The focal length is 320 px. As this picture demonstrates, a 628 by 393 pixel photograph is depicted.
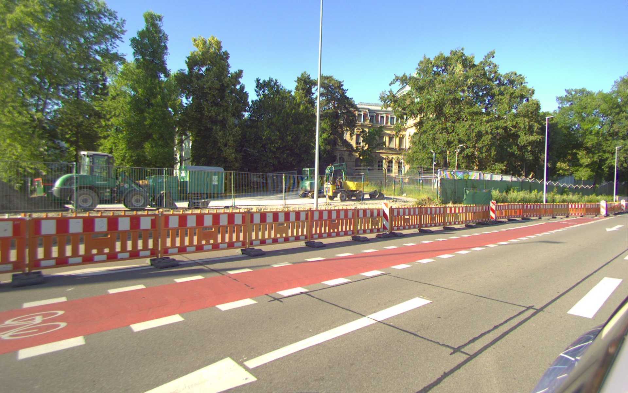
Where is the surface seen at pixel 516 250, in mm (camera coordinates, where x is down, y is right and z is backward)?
(1528, 5663, -8908)

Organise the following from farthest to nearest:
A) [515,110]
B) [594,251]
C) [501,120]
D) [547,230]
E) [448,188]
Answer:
[515,110] > [501,120] > [448,188] > [547,230] > [594,251]

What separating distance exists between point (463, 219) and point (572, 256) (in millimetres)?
8292

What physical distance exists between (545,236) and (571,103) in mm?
63757

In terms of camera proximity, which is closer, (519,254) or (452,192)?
(519,254)

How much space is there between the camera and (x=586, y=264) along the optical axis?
7267mm

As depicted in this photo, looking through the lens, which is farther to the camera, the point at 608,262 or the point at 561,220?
the point at 561,220

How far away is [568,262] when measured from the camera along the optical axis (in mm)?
7459

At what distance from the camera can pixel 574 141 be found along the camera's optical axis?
60912mm

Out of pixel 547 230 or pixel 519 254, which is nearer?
pixel 519 254

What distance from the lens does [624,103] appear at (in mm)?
54331

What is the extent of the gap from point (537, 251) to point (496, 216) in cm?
1117

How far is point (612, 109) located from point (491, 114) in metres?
26.3

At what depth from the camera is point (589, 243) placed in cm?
1053

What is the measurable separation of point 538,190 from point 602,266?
2855 centimetres

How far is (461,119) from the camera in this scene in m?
47.9

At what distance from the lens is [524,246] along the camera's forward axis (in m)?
9.81

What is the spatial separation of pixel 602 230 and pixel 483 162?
33.2 meters

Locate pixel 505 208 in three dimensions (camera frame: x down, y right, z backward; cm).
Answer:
(97, 1248, -2072)

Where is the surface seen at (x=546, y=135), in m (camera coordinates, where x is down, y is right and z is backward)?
(-7.60, 32.98, -45.17)

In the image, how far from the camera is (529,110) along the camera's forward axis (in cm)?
4487

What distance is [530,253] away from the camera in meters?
8.51

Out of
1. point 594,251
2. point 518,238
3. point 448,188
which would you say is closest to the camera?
point 594,251
